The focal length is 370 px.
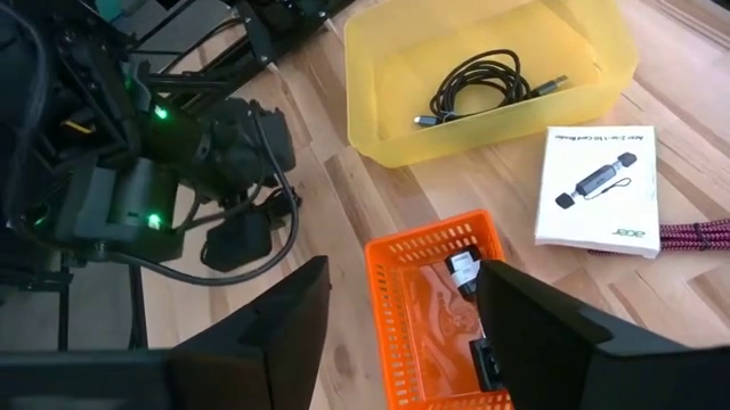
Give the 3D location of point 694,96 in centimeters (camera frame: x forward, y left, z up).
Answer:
(31.1, -27.2, 9.4)

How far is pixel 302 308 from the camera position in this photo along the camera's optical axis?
0.252ft

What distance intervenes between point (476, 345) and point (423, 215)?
133 millimetres

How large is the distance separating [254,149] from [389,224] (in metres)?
0.156

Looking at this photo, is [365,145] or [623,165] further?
[365,145]

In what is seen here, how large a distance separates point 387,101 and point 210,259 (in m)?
0.266

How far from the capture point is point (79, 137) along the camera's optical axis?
0.726 feet

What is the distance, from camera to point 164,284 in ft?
1.627

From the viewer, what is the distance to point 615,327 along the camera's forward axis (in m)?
0.064

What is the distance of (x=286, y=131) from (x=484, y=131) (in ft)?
0.596

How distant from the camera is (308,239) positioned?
0.426 meters

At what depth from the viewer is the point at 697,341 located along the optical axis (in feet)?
0.855

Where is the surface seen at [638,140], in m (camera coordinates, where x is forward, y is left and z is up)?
(0.303, -0.219, 0.055)

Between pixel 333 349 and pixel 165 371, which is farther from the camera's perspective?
pixel 333 349

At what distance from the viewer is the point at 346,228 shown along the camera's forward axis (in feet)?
1.350

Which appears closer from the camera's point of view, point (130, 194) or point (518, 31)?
point (130, 194)

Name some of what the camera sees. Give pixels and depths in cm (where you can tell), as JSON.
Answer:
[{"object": "orange basket", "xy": [424, 308], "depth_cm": 34.1}, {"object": "maroon braided cable", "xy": [696, 235]}]

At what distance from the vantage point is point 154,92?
0.255m
